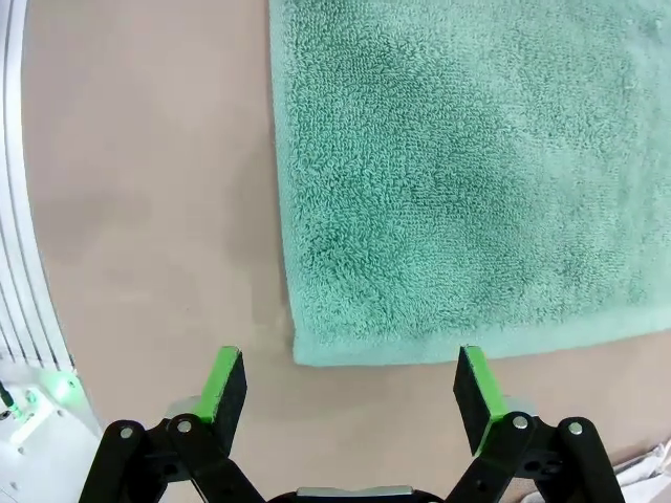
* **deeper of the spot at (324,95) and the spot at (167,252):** The spot at (167,252).
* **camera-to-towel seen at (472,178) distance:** 14.2 centimeters.
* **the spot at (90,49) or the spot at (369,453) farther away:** The spot at (369,453).
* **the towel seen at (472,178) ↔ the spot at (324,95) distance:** 6.6 centimeters.
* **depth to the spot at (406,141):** 13.8 centimeters.
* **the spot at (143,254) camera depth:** 15.4 centimeters.
